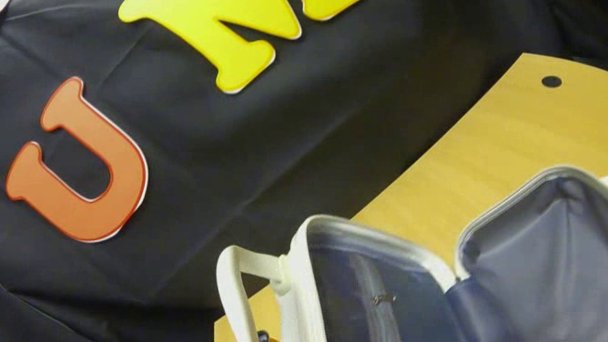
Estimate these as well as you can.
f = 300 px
Which lies at the greater depth: the loop handle at (x=237, y=304) or the wooden table at (x=500, y=145)?
the wooden table
Range to the point at (x=498, y=259)?
282 millimetres
Estimate how far the wooden table at (x=500, y=145) lies from the point at (x=255, y=195) in the physical scene.
458 millimetres
Which is the more faraway one, the point at (x=128, y=145) or the point at (x=463, y=65)?
the point at (x=463, y=65)
Depth to the point at (x=312, y=74), please.
438 millimetres
